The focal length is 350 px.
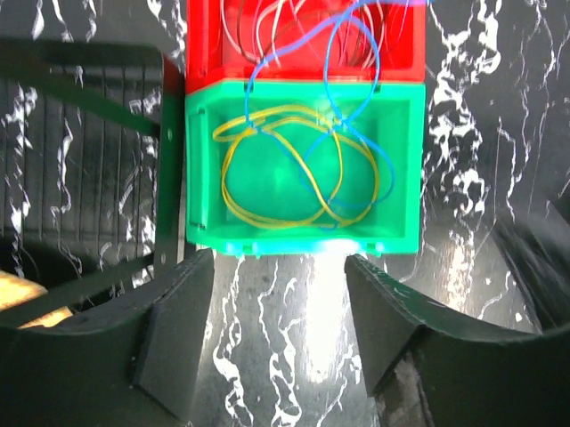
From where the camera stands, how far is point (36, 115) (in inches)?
12.32

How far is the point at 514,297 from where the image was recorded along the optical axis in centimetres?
33.8

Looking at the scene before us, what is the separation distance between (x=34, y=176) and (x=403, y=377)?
0.359 metres

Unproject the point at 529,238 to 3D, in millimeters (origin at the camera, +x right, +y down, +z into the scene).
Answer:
(237, 21, 335)

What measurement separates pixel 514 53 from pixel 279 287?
312 millimetres

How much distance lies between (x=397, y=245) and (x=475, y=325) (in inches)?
7.12

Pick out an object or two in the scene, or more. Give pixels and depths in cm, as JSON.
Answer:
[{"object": "green bin", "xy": [401, 187], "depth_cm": 25.9}, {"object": "red bin", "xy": [401, 67], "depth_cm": 25.9}]

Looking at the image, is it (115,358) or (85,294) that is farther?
(85,294)

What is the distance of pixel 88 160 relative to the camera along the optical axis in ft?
1.041

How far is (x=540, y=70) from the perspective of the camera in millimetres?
324

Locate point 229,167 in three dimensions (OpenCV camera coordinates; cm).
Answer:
(-5.2, -4.5, 31.9)

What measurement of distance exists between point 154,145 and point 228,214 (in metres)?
0.093

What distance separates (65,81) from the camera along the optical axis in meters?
0.151

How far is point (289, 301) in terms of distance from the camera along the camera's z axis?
332mm

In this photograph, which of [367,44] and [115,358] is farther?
[367,44]

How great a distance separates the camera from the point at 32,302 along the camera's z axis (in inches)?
5.70

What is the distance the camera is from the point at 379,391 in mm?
101

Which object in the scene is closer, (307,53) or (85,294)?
(85,294)
